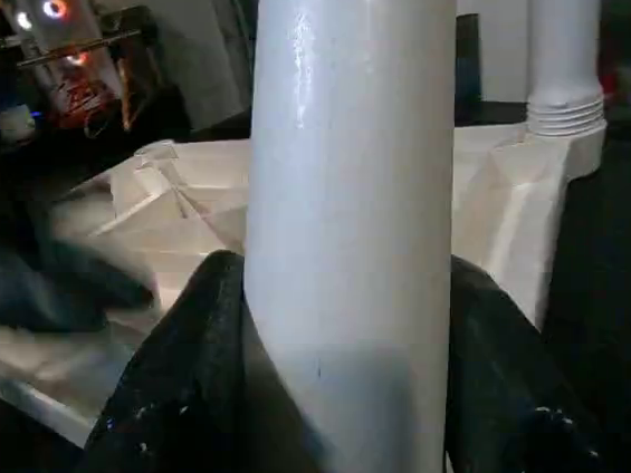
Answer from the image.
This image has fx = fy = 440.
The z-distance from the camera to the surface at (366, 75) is 2.8 inches.
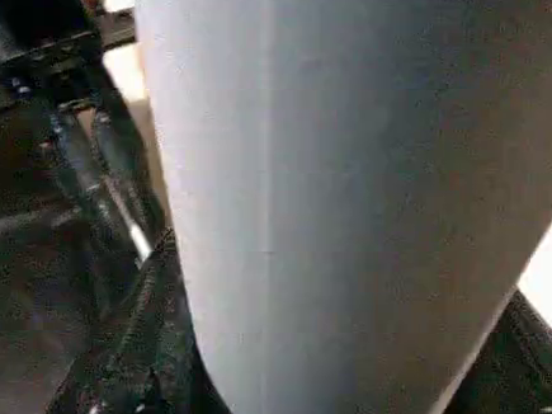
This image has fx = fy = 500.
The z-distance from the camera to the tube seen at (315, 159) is 1.8 inches.
